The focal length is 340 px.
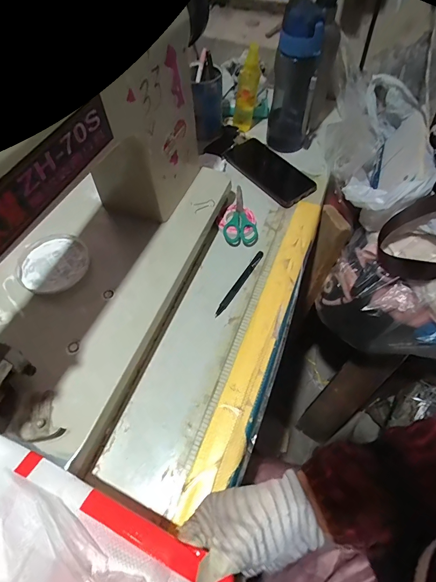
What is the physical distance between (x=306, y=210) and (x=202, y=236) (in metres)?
0.19

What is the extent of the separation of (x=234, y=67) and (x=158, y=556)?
80.4 centimetres

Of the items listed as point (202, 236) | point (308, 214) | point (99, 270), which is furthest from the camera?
point (308, 214)

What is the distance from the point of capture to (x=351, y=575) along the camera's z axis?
0.37 meters

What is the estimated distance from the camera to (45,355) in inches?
15.30

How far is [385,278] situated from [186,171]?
36.8 cm

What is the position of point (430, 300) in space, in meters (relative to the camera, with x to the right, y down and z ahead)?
(0.340, 0.016, 0.548)

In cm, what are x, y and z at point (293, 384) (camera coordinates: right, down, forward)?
(25.3, 31.3, 116.0)

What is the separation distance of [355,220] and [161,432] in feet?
1.59

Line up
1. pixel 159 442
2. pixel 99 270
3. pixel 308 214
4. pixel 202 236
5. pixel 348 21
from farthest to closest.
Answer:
pixel 348 21 > pixel 308 214 > pixel 202 236 > pixel 99 270 > pixel 159 442

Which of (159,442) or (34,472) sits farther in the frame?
(159,442)

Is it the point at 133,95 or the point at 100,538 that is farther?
the point at 133,95

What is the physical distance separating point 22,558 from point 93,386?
0.485 ft

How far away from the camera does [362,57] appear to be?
2.150ft

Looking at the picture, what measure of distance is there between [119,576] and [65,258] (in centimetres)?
34.8

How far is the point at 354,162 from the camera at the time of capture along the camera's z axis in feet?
1.97

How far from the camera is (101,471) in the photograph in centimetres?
37.8

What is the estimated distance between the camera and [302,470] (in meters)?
0.31

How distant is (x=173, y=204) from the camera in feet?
1.61

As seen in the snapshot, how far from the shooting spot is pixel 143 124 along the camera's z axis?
1.193 ft

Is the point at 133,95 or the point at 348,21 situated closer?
the point at 133,95

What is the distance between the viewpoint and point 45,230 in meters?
0.49

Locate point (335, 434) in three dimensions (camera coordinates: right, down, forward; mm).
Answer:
(333, 406, 984)
